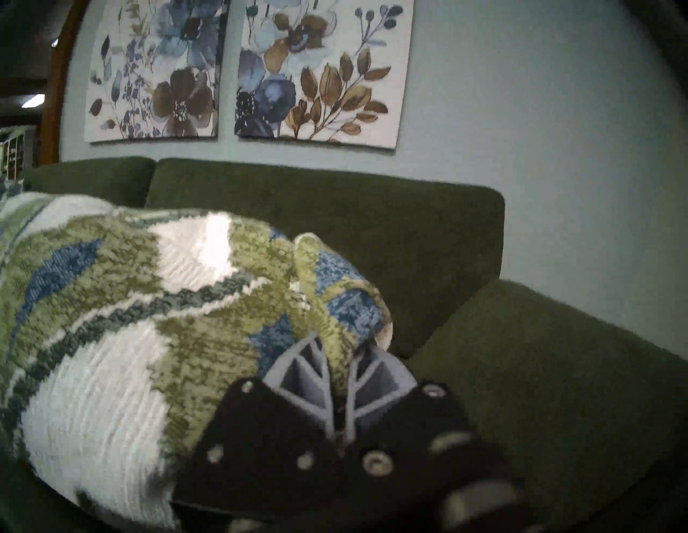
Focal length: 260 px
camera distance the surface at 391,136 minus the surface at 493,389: 0.576 meters.
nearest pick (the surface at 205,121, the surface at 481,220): The surface at 481,220.
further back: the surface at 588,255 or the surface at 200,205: The surface at 588,255.
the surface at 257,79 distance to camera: 0.879 meters.
